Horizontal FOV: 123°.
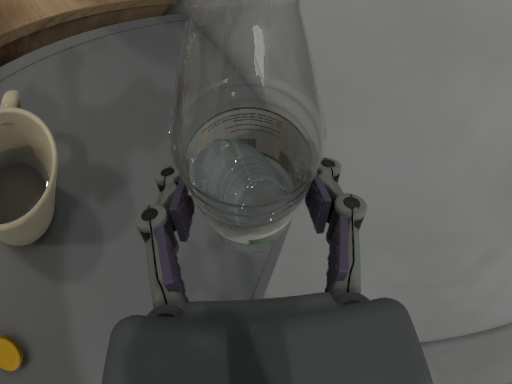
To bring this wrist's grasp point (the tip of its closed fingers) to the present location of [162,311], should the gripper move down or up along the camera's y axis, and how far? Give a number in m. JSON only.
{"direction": "down", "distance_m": 0.048}

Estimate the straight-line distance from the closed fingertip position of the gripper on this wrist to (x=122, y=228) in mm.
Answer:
162

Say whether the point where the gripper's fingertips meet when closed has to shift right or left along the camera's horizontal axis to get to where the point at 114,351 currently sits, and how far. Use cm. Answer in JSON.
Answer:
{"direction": "left", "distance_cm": 2.7}

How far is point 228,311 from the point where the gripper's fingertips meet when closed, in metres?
0.10

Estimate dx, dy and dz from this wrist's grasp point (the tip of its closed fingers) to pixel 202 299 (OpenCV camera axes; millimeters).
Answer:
(-59, 141, 119)

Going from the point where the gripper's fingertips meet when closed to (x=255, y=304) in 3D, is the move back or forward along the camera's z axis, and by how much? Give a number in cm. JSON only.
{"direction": "back", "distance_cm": 8.5}

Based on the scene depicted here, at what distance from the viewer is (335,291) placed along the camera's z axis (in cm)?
7.3

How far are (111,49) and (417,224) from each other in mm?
780

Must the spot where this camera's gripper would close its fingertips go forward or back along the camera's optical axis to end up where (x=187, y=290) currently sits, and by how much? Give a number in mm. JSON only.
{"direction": "forward", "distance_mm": 109}

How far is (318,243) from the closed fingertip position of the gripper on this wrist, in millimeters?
666

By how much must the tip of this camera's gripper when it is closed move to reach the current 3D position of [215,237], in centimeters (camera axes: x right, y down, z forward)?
(-4.8, 7.2, 16.4)

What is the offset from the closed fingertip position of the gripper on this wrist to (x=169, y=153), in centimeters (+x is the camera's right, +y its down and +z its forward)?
(-10.6, -3.6, 15.0)

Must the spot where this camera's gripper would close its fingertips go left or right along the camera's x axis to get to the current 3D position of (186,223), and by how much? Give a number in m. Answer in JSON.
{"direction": "left", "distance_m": 0.029}

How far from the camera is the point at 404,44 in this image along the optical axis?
315mm

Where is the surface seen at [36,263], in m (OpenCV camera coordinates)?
(-0.195, 0.063, 0.140)

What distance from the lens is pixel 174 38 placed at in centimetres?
35.6

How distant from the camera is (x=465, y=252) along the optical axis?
0.54 meters

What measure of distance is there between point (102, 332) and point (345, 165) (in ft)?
1.80

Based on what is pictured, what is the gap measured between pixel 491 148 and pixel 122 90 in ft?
2.33

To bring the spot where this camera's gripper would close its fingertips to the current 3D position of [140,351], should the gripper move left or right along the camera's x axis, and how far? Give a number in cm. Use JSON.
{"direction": "left", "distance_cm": 2.0}
